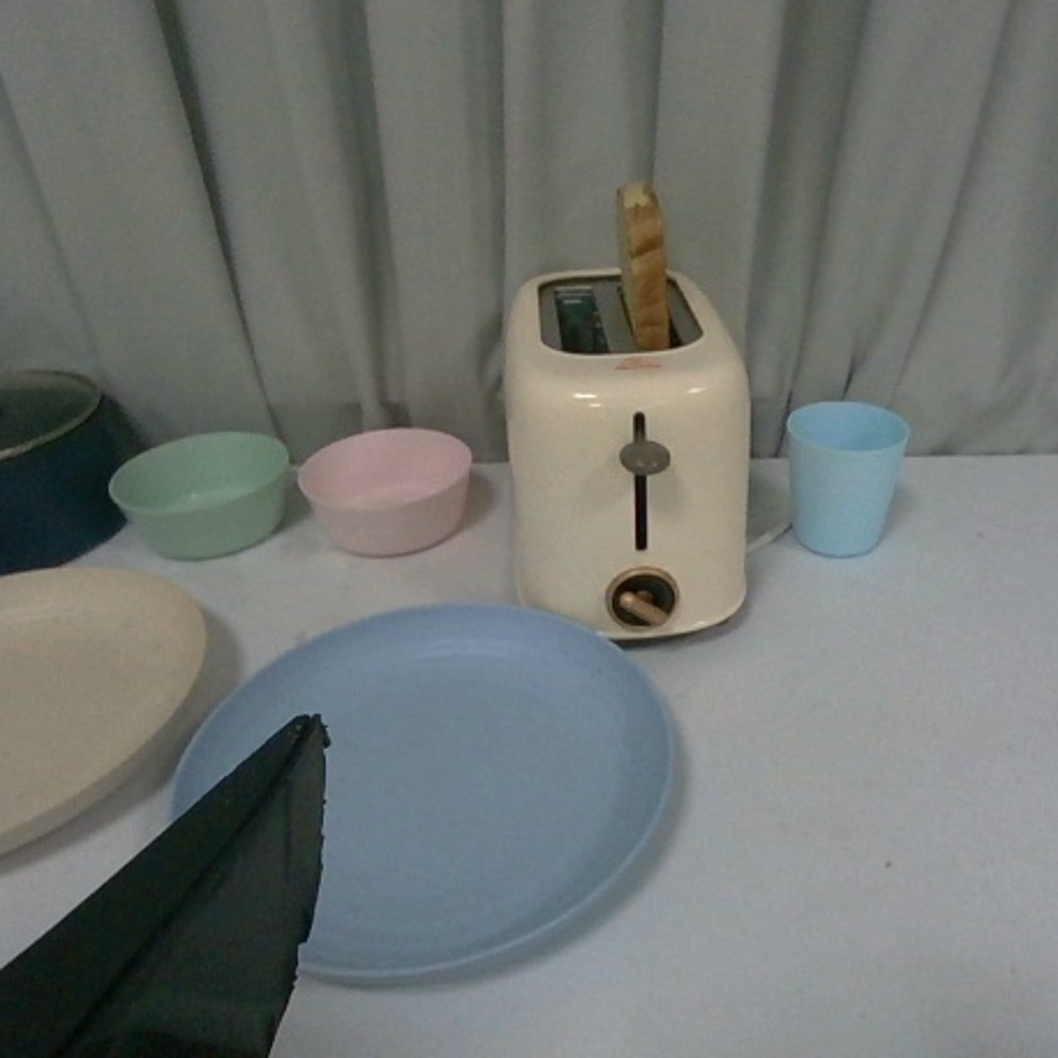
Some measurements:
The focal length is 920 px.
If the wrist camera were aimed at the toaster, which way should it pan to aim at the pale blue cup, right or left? right
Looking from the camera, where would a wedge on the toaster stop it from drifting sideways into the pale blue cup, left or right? right
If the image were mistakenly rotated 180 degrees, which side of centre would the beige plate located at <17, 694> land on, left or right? right
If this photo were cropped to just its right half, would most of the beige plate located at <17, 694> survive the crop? no
